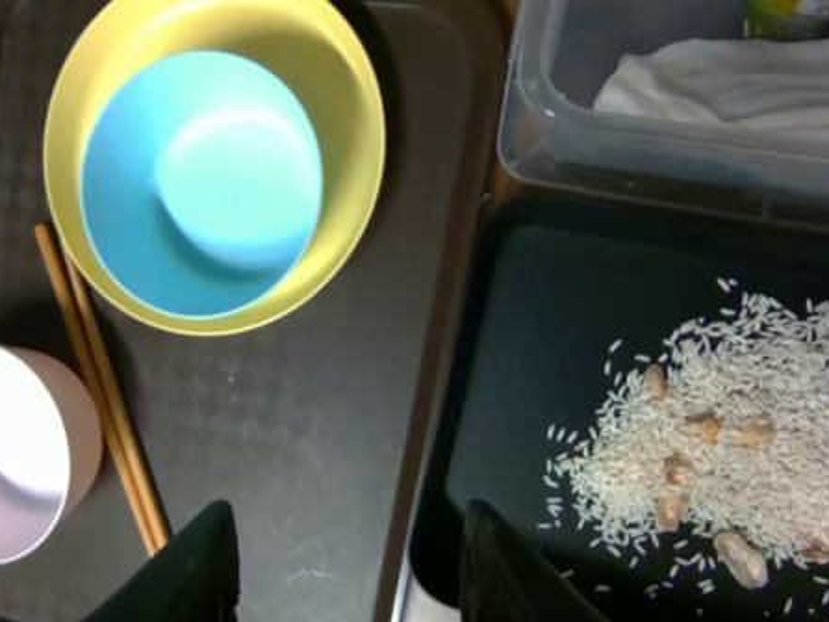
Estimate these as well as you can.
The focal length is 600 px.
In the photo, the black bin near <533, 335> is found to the right of the gripper.
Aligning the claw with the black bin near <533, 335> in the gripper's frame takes 3.6 inches right and 2.0 inches down.
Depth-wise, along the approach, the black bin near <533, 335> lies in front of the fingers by 7.5 inches.
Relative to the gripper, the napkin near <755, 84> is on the right.
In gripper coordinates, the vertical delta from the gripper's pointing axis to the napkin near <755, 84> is 2.4 inches up.
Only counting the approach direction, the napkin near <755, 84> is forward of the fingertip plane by 7.5 inches.
